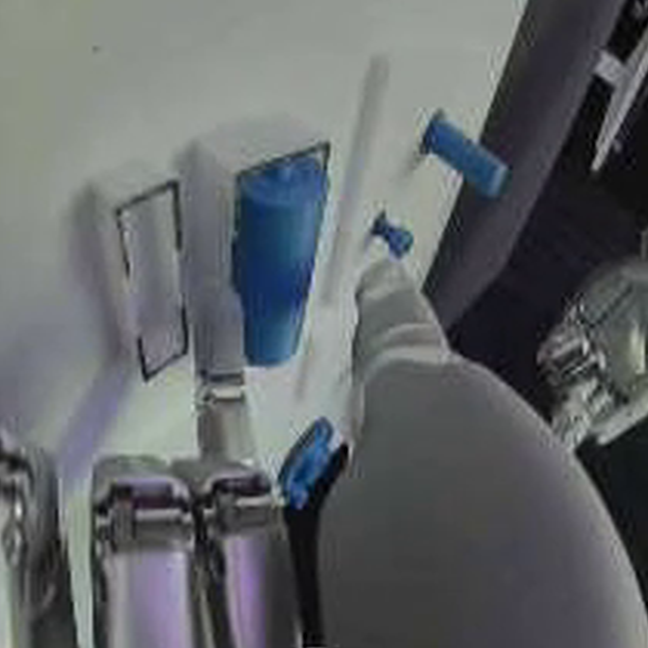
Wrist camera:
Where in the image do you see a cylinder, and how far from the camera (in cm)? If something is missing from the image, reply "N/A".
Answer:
(276, 254), 12.9 cm
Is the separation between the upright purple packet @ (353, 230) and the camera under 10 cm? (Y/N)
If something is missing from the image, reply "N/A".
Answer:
N/A
